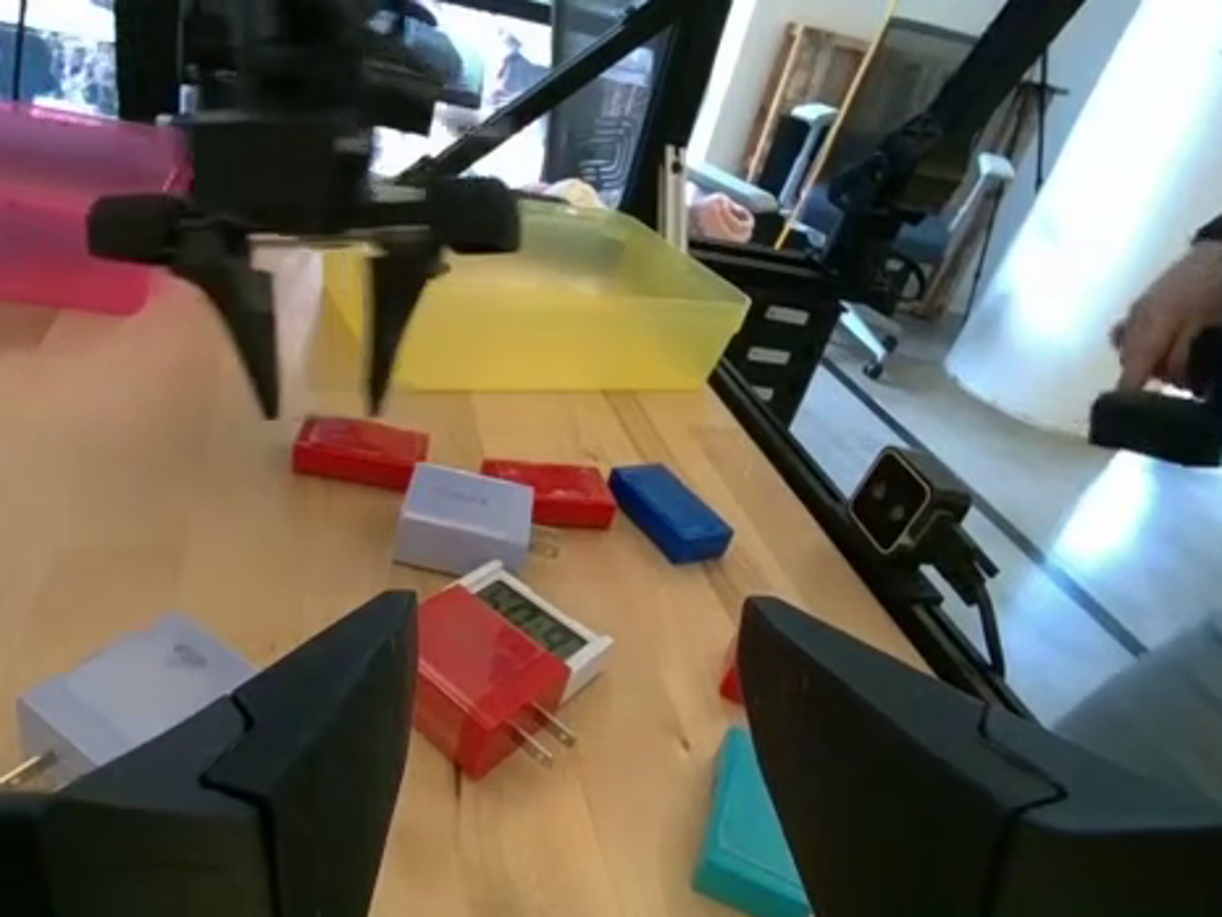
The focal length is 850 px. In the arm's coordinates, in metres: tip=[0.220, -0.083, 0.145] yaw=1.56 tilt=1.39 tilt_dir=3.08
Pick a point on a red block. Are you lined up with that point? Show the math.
Red block: at (361, 455)
Where the gripper would land if lowered straight down: below the picture
Offset right in the picture ≈ -0.044 m
Offset up in the picture ≈ 0.271 m
Picture right, in the arm's axes = (cos(yaw), sin(yaw)) = (cos(1.56), sin(1.56)) = (0.011, 1.000)
Picture up, in the arm's axes = (-sin(yaw), cos(yaw)) = (-1.000, 0.011)
Move = offset right × picture right + offset up × picture up = -0.044 × (0.011, 1.000) + 0.271 × (-1.000, 0.011) = (-0.271, -0.041) m
Target = tip + move = (0.220, -0.083) + (-0.271, -0.041) = (-0.051, -0.124) m
Length of the move = √((-0.271)² + (-0.041)²) = 0.274 m
Lined up (within 0.02 m)? 0.274 ≥ 0.02, so no
